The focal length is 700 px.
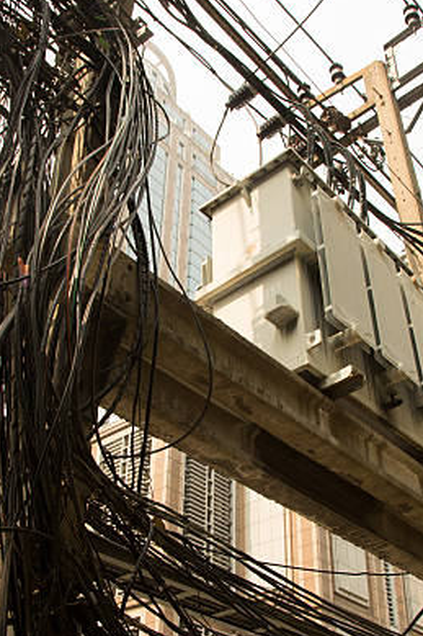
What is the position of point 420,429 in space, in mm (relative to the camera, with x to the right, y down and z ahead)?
(1056, 561, 3506)

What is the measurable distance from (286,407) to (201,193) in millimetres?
16790

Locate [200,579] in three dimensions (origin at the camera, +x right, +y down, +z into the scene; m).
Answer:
(-0.04, 0.83, 2.19)

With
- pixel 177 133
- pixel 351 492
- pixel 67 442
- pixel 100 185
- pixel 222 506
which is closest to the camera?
pixel 67 442

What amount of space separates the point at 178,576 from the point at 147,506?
0.88 ft

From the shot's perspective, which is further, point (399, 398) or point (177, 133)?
point (177, 133)

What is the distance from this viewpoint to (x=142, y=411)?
2.69 m

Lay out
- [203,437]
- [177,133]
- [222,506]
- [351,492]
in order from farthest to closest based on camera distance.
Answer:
[177,133]
[222,506]
[351,492]
[203,437]

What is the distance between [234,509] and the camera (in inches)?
564

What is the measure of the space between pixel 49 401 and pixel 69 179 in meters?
0.77

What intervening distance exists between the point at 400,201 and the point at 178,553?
3489 mm

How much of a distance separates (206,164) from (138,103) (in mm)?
15964

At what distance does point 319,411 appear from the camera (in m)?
2.90

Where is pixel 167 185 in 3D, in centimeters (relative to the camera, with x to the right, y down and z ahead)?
(-112, -334, 1826)

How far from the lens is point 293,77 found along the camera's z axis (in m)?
4.40

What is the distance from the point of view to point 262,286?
3326 mm

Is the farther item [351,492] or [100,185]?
[351,492]

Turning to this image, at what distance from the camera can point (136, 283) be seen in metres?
2.36

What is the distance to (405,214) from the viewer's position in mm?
4863

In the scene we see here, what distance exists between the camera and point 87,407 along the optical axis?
204 centimetres

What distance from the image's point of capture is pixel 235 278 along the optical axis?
3385 mm

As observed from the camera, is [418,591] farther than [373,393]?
Yes

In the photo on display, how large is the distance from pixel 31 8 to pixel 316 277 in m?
1.63
